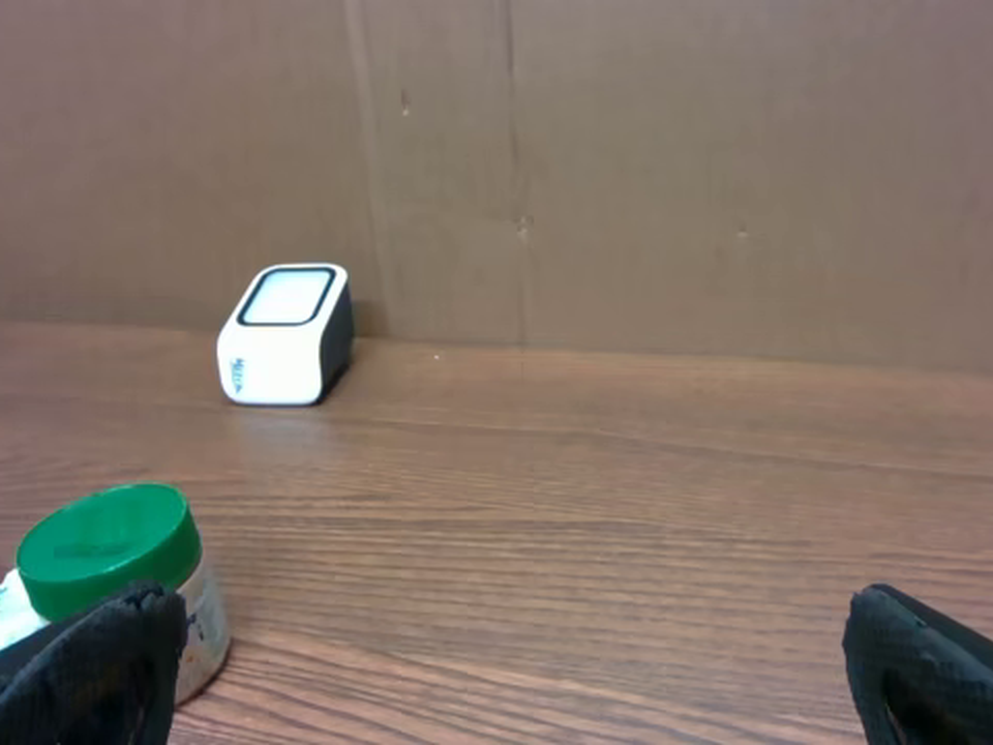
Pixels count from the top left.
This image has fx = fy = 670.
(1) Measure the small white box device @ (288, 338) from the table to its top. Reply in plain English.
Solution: Its top is 8.7 cm up.
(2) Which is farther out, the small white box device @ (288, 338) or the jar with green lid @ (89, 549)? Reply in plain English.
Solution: That would be the small white box device.
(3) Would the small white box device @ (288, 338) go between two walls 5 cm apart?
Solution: nope
